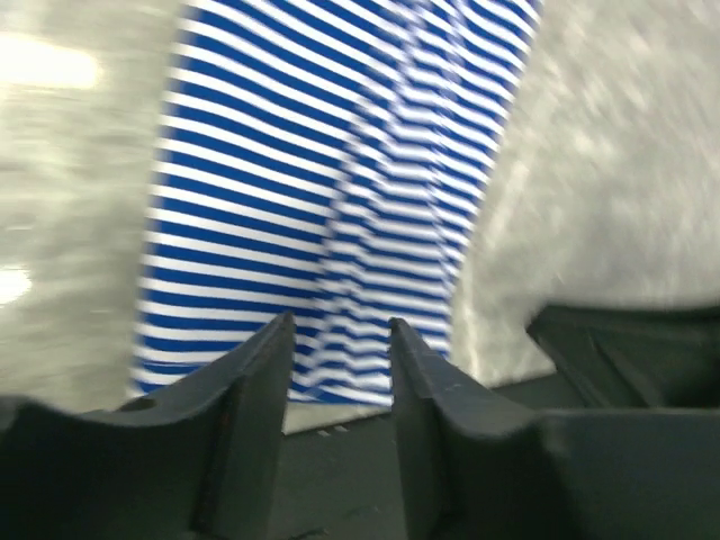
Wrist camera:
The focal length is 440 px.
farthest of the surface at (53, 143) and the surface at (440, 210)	The surface at (440, 210)
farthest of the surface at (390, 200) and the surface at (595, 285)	The surface at (595, 285)
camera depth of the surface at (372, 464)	10.9 in
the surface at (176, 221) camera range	7.7 in
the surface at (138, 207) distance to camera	7.4 in
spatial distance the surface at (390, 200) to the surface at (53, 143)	6.1 in
